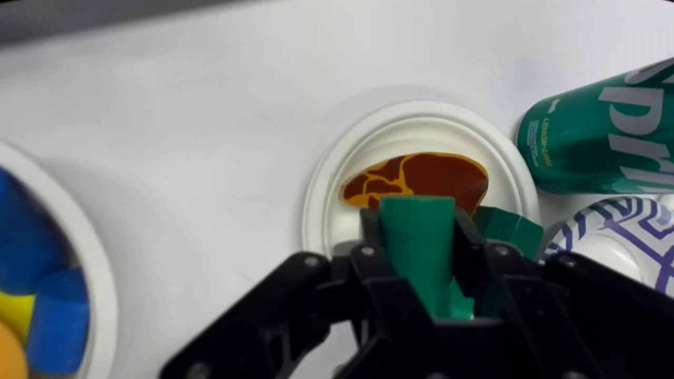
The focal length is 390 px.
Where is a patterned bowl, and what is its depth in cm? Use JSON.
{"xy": [637, 231], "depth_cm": 25.9}
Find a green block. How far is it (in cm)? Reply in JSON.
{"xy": [417, 252], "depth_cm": 14.8}
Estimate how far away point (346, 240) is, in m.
0.23
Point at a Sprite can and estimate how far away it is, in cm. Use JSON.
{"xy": [595, 131], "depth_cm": 19.9}
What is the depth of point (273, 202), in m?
0.22
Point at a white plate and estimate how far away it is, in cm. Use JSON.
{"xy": [314, 195], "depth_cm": 21.7}
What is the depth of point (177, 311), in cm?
20.8
